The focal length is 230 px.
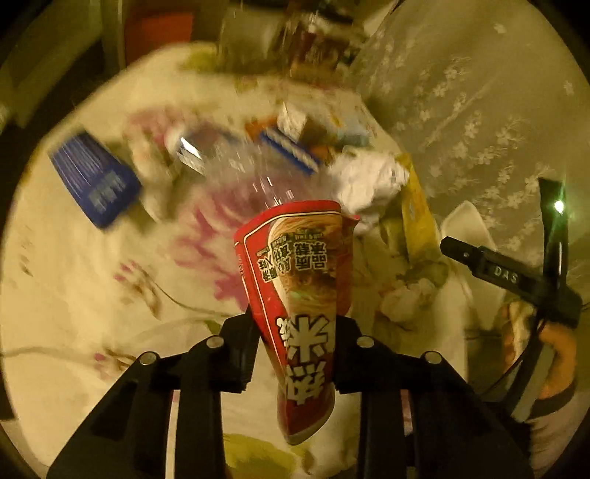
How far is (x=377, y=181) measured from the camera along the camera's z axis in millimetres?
192

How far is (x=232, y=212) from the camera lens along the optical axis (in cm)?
21.1

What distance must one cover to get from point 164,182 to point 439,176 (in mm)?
560

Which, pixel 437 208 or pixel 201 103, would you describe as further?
pixel 437 208

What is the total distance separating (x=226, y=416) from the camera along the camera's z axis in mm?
141

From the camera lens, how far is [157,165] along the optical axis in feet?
0.575

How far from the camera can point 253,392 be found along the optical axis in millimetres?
156

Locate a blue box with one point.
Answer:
(96, 181)

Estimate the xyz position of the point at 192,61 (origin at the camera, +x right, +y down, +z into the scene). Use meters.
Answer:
(-0.187, -0.345, 0.292)

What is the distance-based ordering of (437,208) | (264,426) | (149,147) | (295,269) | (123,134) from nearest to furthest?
(295,269) → (264,426) → (149,147) → (123,134) → (437,208)

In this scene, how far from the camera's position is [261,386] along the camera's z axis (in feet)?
0.524

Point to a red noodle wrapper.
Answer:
[299, 273]

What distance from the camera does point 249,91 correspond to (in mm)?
296

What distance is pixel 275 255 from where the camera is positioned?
0.266 feet

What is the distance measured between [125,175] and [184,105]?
0.173 metres

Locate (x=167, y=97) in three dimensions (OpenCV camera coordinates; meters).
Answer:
(-0.187, -0.221, 0.251)

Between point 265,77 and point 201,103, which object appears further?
point 265,77

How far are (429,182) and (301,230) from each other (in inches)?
21.73

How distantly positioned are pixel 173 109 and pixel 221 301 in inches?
10.41

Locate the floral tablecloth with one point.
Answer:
(74, 295)
